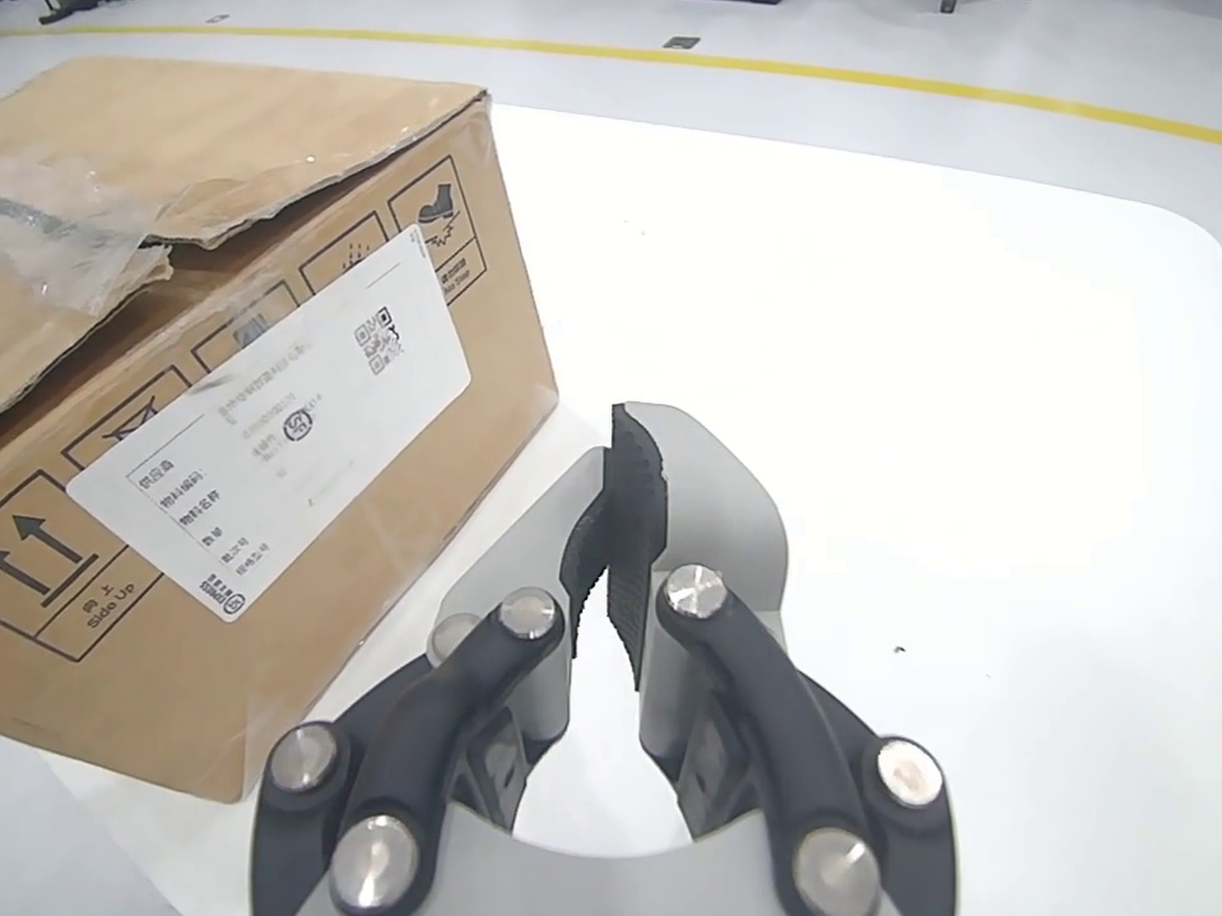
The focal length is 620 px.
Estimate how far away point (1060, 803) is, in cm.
20.1
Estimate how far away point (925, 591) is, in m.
0.254
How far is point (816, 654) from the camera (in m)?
0.244
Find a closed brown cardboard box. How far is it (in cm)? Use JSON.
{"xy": [122, 363], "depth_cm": 14.9}
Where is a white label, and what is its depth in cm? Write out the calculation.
Position in the image: (272, 441)
Endpoints: (144, 556), (452, 323)
Apparent size = √((452 - 144)² + (556 - 323)²) = 386 px
Physical size ≈ 12.7 cm
Distance = focal length · physical size / apparent size = 620 · 12.7 / 386 = 20.4 cm
